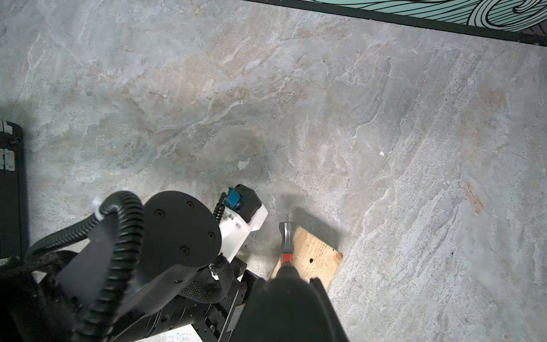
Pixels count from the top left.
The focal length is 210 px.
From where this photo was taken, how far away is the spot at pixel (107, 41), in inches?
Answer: Approximately 17 in.
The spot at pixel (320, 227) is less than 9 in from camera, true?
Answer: No
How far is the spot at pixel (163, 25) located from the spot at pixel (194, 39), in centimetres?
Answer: Roughly 7 cm in a straight line.
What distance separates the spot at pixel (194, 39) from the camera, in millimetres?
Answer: Depth: 413 mm.
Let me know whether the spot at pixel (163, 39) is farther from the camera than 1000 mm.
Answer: No
